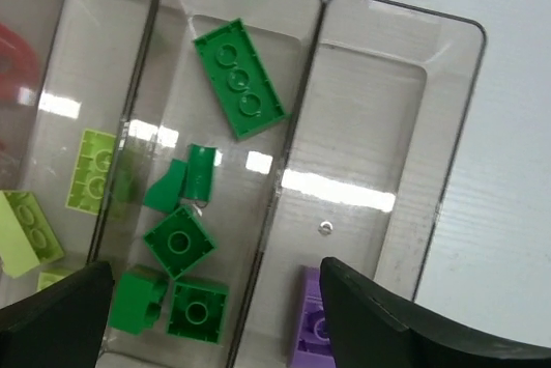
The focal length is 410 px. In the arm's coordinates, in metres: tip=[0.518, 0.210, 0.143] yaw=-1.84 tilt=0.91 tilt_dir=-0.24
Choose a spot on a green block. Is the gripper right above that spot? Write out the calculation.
Green block: at (250, 100)
Where the gripper would land: (228, 253)
Offset right in the image ~ 0.015 m
Offset up in the image ~ 0.091 m
Image right, in the arm's axes = (cos(yaw), sin(yaw)) = (cos(-1.84), sin(-1.84)) = (-0.266, -0.964)
Image up, in the arm's axes = (-sin(yaw), cos(yaw)) = (0.964, -0.266)
Move = offset right * image right + offset up * image up = 0.015 * (-0.266, -0.964) + 0.091 * (0.964, -0.266) = (0.084, -0.039) m
Goal = tip + move = (0.518, 0.210) + (0.084, -0.039) = (0.602, 0.171) m
Distance to move = sqrt(0.084**2 + (-0.039)**2) = 0.093 m
Lined up (within 0.02 m)? 0.093 >= 0.02, so no
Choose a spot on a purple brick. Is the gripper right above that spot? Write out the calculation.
Purple brick: at (309, 356)
Where the gripper would land: (228, 253)
Offset right in the image ~ 0.048 m
Offset up in the image ~ -0.059 m
Image right, in the arm's axes = (cos(yaw), sin(yaw)) = (cos(-1.84), sin(-1.84)) = (-0.266, -0.964)
Image up, in the arm's axes = (-sin(yaw), cos(yaw)) = (0.964, -0.266)
Move = offset right * image right + offset up * image up = 0.048 * (-0.266, -0.964) + (-0.059) * (0.964, -0.266) = (-0.070, -0.031) m
Goal = tip + move = (0.518, 0.210) + (-0.070, -0.031) = (0.448, 0.179) m
Distance to move = sqrt((-0.070)**2 + (-0.031)**2) = 0.077 m
Lined up (within 0.02 m)? 0.077 >= 0.02, so no
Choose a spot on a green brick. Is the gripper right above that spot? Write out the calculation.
Green brick: at (199, 299)
Where the gripper would land: (228, 253)
Offset right in the image ~ -0.016 m
Offset up in the image ~ -0.025 m
Image right, in the arm's axes = (cos(yaw), sin(yaw)) = (cos(-1.84), sin(-1.84)) = (-0.266, -0.964)
Image up, in the arm's axes = (-sin(yaw), cos(yaw)) = (0.964, -0.266)
Move = offset right * image right + offset up * image up = -0.016 * (-0.266, -0.964) + (-0.025) * (0.964, -0.266) = (-0.020, 0.022) m
Goal = tip + move = (0.518, 0.210) + (-0.020, 0.022) = (0.498, 0.232) m
Distance to move = sqrt((-0.020)**2 + 0.022**2) = 0.030 m
Lined up (within 0.02 m)? 0.030 >= 0.02, so no
